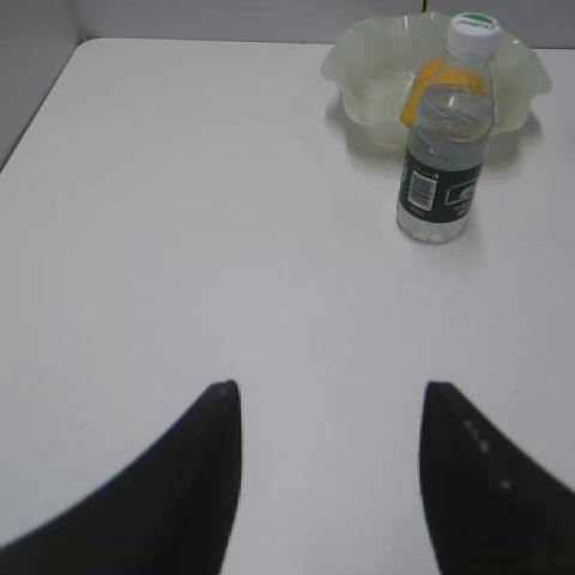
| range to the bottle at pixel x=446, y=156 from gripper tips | 0.33 meters. |
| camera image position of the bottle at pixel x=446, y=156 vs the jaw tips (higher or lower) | Higher. |
